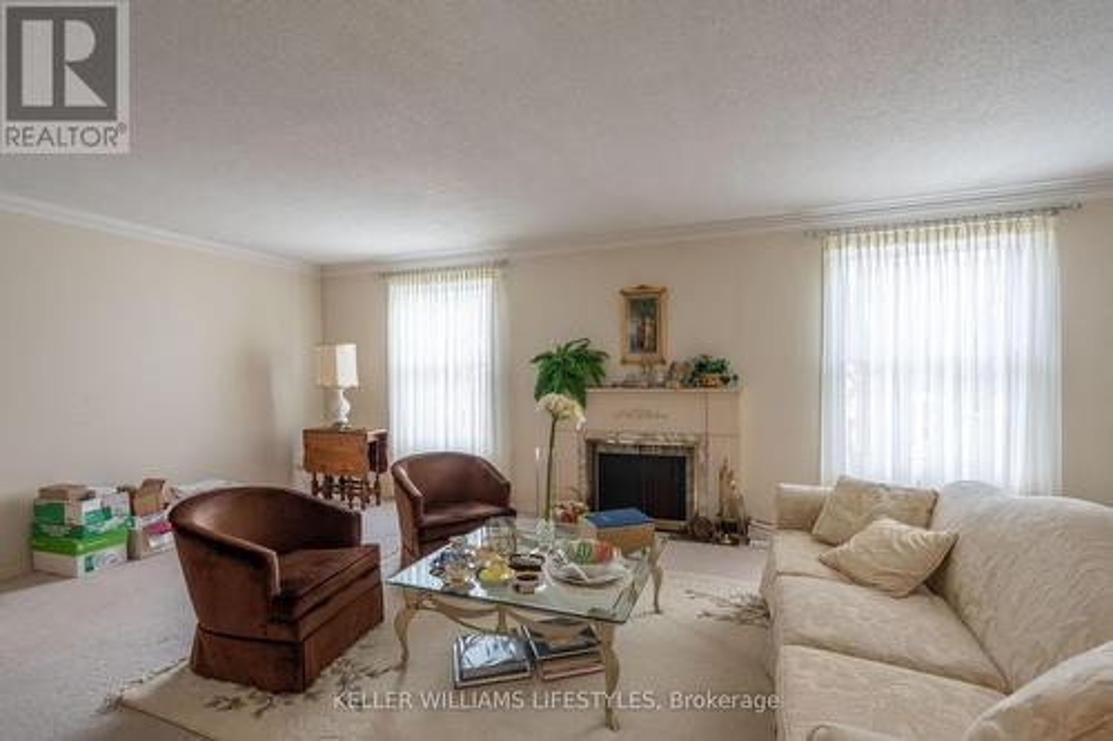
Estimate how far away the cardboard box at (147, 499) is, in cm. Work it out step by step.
Edge pixels: (149, 477), (149, 515)
True size ≈ 29.1 cm
Size in pixels = 515 − 477 = 38 px
Focal length ≈ 520 px
Distance = focal length × true size / size in pixels = 520 × 29.1 / 38 = 398.2 cm
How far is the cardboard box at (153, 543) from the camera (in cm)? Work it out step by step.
Edge pixels: (128, 542), (173, 542)
True size ≈ 34.6 cm
Size in pixels = 173 − 128 = 45 px
Distance = focal length × true size / size in pixels = 520 × 34.6 / 45 = 399.8 cm
